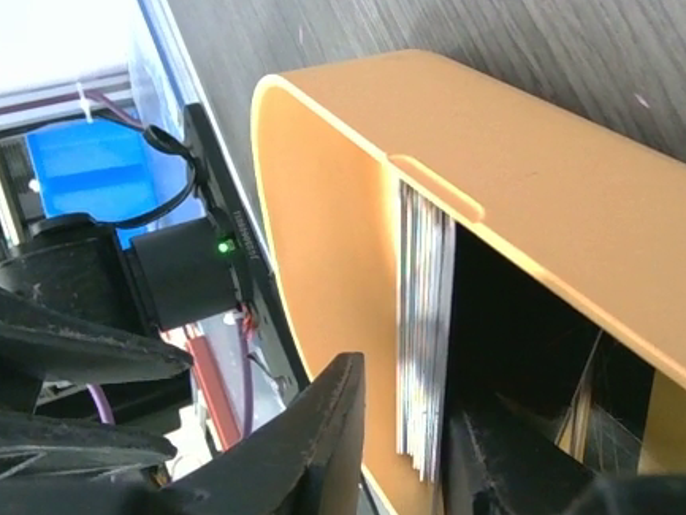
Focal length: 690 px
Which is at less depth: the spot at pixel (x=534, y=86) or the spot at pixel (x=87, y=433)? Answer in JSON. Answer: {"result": "spot at pixel (x=534, y=86)"}
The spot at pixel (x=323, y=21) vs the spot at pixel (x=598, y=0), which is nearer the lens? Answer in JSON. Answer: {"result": "spot at pixel (x=598, y=0)"}
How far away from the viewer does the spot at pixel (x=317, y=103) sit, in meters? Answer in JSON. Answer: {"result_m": 0.13}
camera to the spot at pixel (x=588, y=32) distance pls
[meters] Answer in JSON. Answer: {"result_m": 0.12}
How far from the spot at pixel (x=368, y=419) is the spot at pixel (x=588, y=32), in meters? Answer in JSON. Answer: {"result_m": 0.11}
